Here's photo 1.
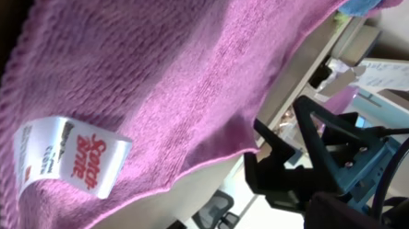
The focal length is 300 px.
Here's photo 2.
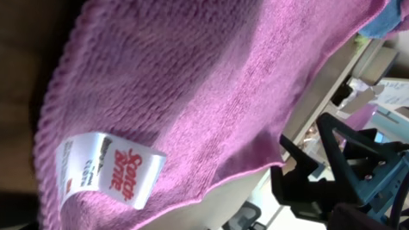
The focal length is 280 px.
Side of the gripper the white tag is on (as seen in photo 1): left
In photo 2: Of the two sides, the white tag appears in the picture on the left.
